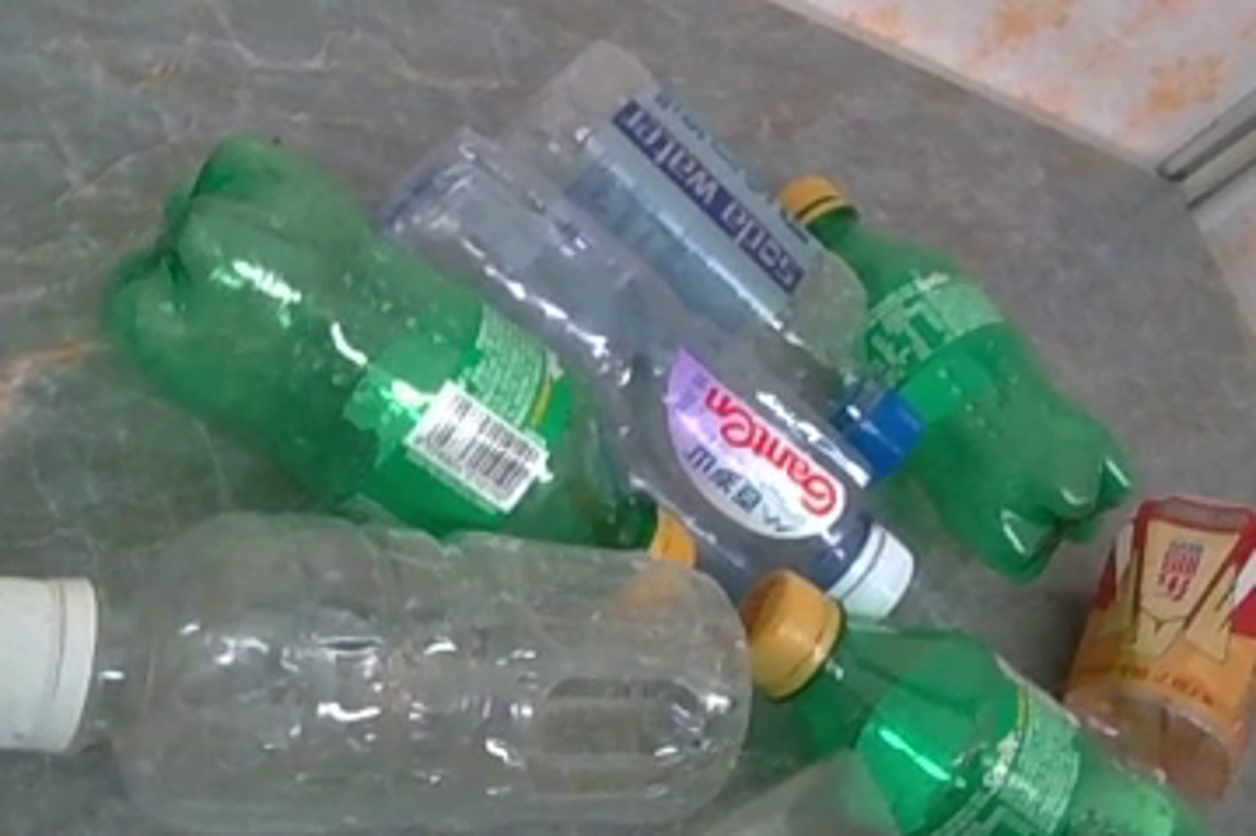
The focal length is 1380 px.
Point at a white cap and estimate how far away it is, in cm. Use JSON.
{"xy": [22, 641], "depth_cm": 24.1}
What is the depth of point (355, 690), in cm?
26.0
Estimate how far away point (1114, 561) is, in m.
0.490
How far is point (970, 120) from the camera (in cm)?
70.0
